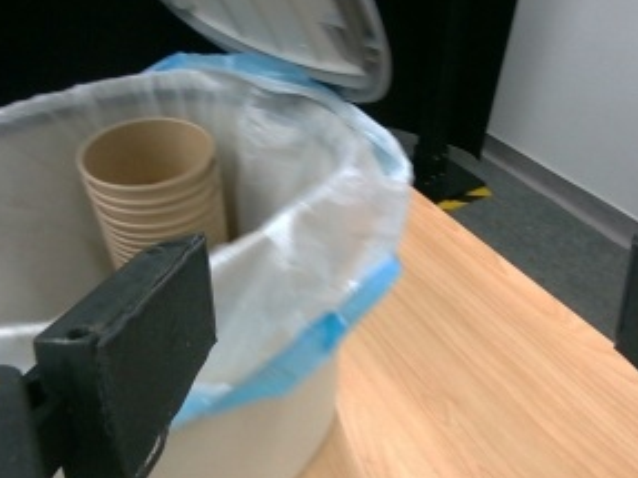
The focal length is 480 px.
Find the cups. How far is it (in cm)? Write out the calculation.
Position in the image: (154, 187)
Edge pixels: (91, 202), (219, 172)
Span in pixels = sqrt((219 - 91)^2 + (202 - 172)^2) = 131 px
Real span ≈ 7.2 cm
Depth = focal length * real span / span in pixels = 480 * 7.2 / 131 = 26.4 cm
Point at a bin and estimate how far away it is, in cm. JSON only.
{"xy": [261, 450], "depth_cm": 28.2}
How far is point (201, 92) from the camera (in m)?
0.316
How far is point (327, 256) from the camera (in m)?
0.212
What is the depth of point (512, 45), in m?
1.655
